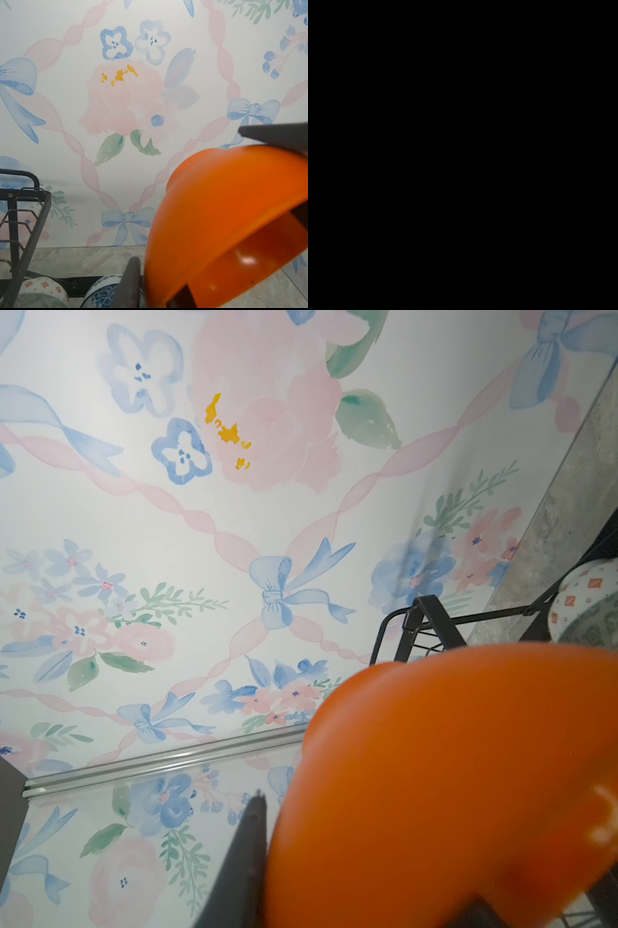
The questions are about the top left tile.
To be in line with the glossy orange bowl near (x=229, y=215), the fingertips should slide 0.9 inches to the right.
